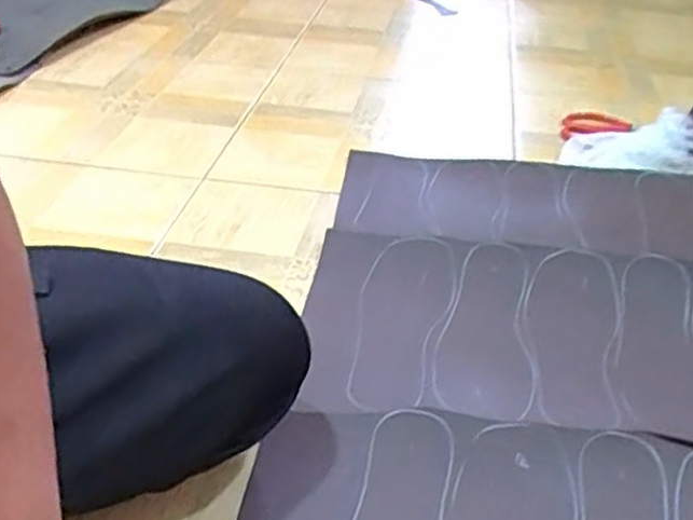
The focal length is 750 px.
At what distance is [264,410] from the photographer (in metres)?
0.519

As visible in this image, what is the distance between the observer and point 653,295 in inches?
29.11

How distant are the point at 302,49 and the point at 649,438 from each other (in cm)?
103.6

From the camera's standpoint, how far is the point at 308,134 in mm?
1098

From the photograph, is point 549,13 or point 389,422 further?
point 549,13

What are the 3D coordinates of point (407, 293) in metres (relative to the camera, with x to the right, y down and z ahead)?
(0.064, 0.035, 0.777)

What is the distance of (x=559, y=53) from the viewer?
136.3 cm

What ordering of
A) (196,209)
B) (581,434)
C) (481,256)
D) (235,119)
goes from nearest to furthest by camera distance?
1. (581,434)
2. (481,256)
3. (196,209)
4. (235,119)

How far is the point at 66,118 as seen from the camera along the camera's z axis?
3.697 ft

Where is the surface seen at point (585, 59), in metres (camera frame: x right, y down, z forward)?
(0.426, -0.356, 1.322)

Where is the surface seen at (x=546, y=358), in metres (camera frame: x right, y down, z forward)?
(0.188, 0.092, 0.697)

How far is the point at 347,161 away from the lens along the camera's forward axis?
40.78 inches

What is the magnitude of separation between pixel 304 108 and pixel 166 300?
29.13 inches

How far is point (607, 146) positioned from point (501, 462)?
1.891ft

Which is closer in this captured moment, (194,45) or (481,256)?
(481,256)

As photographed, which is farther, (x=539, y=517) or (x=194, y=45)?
(x=194, y=45)

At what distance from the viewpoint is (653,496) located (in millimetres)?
550

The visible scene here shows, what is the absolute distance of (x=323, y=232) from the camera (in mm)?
858

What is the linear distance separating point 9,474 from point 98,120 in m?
0.931

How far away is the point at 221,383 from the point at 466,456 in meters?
0.214

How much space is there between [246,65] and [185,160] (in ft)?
1.220

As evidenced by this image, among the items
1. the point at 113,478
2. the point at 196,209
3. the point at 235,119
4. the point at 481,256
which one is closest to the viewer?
the point at 113,478

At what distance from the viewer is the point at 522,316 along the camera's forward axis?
0.743 meters
